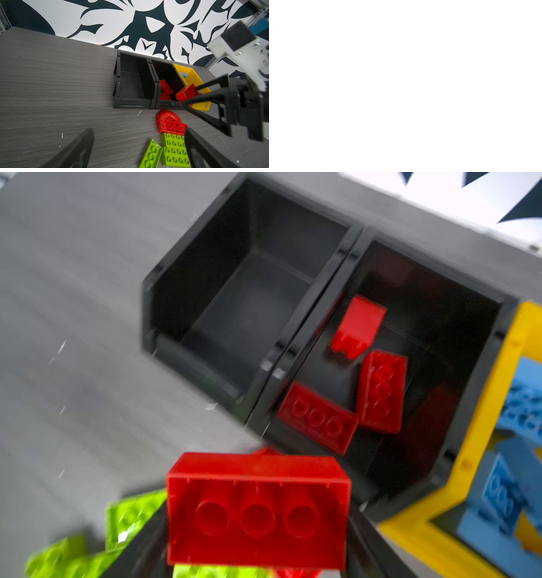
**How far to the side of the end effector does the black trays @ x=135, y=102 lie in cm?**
0.4 to the left

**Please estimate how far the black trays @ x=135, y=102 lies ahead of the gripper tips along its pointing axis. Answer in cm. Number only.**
14.8

